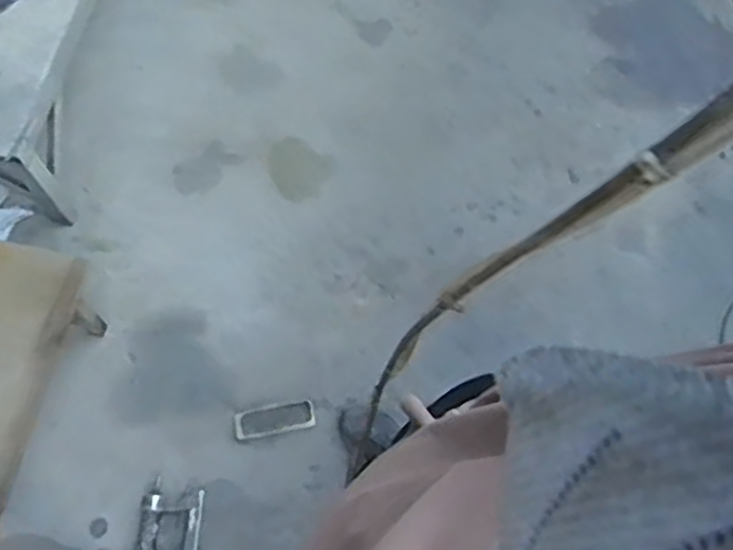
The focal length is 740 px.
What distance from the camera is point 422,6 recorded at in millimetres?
2006

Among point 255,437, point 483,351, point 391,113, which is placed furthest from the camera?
point 391,113

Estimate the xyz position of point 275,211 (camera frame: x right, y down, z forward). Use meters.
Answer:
(-0.223, -0.156, 1.810)

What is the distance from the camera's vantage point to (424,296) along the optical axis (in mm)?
1735

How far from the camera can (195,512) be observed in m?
1.51

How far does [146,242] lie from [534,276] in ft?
3.03

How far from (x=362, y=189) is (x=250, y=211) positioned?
11.22 inches

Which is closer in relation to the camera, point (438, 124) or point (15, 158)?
point (15, 158)

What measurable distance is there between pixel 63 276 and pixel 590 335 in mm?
1186

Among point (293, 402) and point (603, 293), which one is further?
point (603, 293)

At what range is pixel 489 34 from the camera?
2.01 m

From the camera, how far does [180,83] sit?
1900mm

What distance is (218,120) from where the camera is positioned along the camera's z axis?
1865 millimetres

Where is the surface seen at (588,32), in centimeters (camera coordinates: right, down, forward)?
(58.9, -64.5, 200.0)

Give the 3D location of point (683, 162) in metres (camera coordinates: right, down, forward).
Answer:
(0.157, -0.056, 0.375)

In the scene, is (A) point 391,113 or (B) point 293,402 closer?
(B) point 293,402

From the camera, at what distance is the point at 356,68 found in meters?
1.98

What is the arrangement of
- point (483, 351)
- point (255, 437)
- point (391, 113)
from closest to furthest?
point (255, 437)
point (483, 351)
point (391, 113)

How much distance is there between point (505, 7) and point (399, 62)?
333 mm

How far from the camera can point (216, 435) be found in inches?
61.65

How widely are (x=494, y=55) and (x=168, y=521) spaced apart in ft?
4.60

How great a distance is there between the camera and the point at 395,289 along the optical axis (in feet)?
5.74

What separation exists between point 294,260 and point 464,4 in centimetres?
86.8
